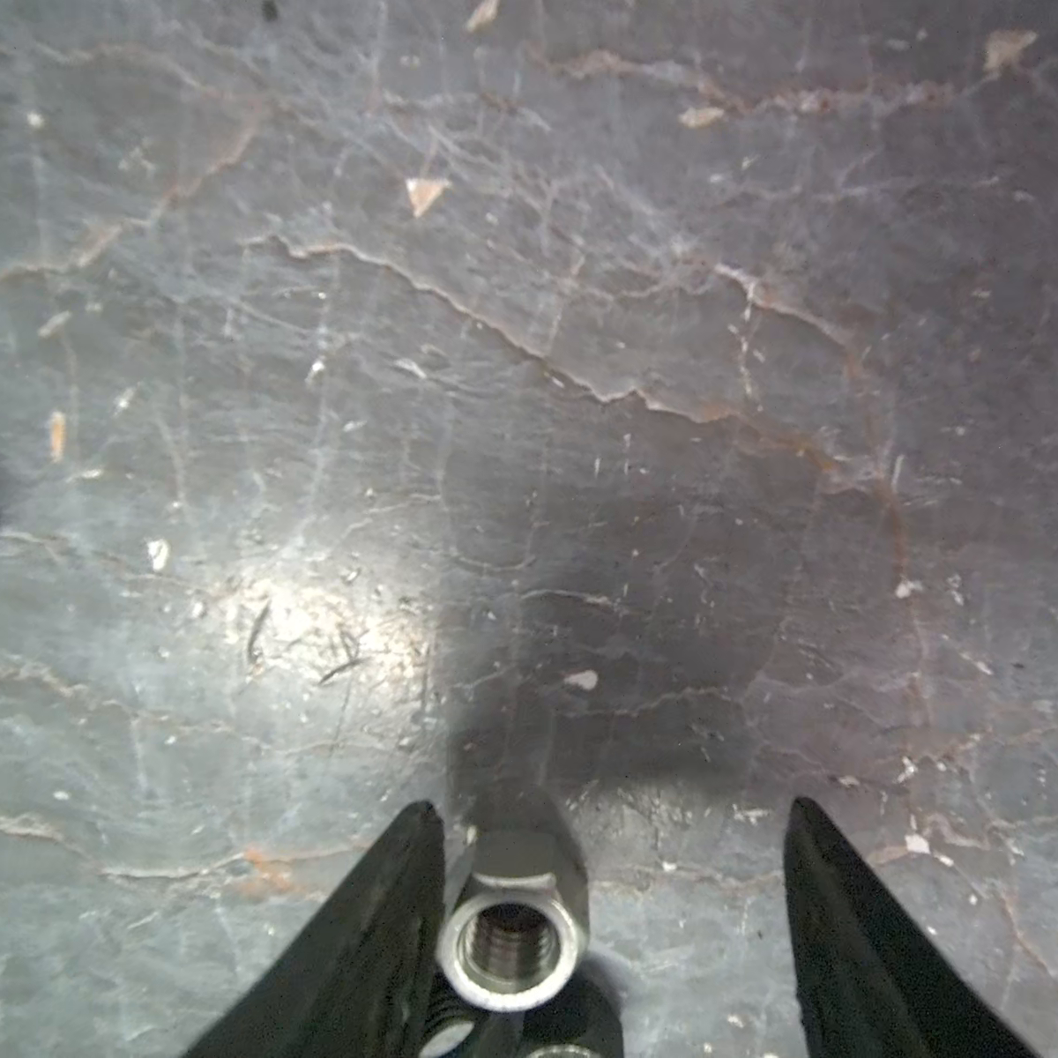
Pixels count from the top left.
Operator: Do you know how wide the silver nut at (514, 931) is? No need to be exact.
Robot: 2 cm
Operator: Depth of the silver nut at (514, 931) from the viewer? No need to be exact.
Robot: 10 cm
